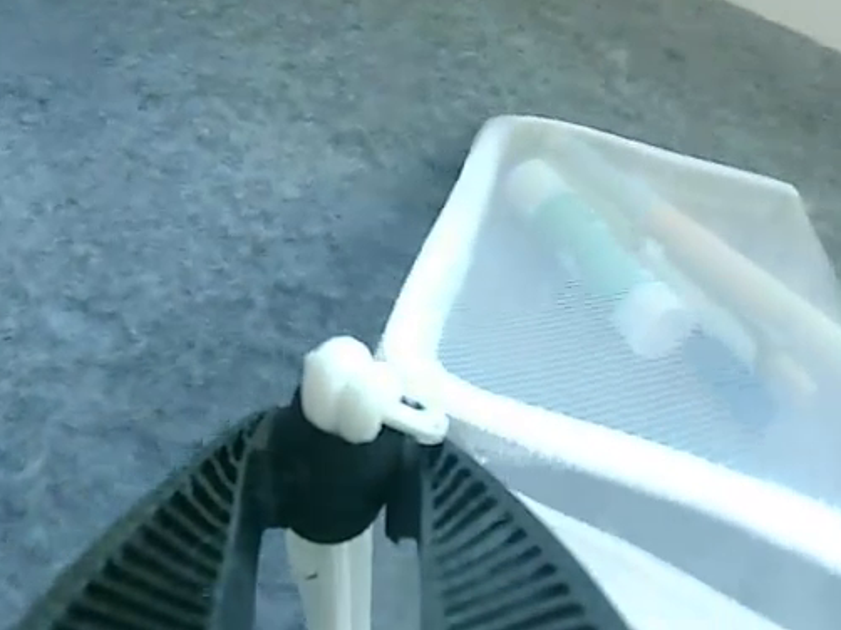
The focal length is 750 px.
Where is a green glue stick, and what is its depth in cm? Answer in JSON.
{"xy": [652, 317], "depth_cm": 25.6}
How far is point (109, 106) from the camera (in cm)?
30.7
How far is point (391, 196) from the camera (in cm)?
29.7
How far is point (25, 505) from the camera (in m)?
0.208
